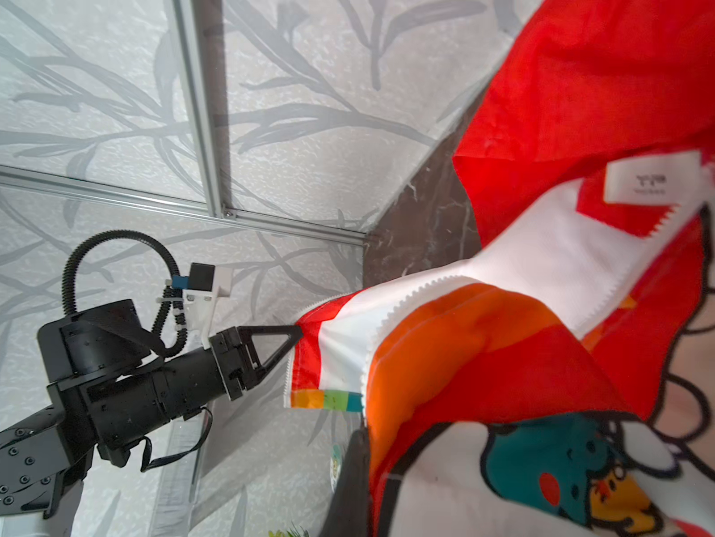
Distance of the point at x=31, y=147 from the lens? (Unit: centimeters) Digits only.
62.3

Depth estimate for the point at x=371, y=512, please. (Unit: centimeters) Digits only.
6.5

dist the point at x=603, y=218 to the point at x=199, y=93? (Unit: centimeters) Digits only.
52.3

